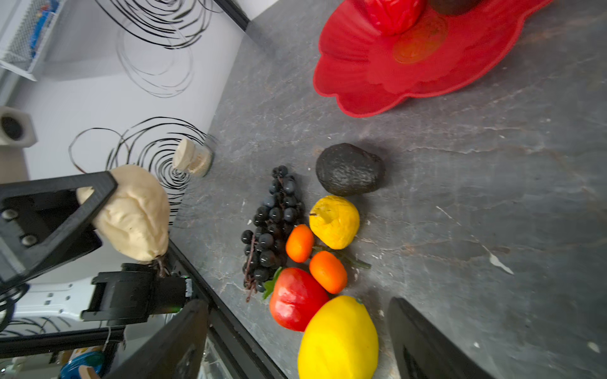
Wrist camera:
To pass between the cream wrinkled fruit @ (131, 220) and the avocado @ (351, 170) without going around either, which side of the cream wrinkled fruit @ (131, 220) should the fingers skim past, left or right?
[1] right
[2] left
1
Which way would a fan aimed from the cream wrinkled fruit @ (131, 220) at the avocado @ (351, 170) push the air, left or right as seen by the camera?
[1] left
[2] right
2
